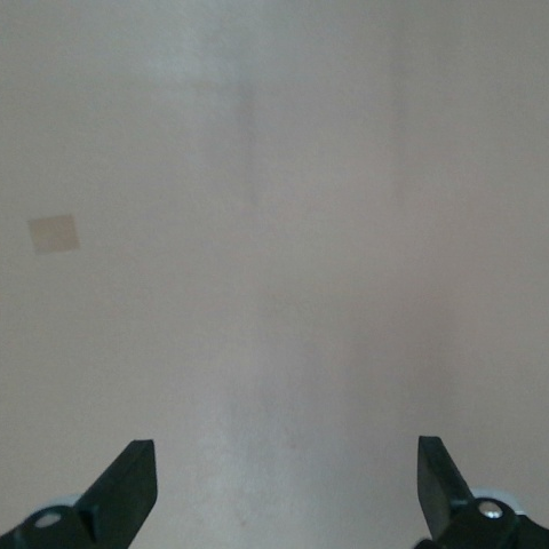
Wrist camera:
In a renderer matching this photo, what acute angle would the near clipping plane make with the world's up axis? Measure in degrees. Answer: about 81 degrees
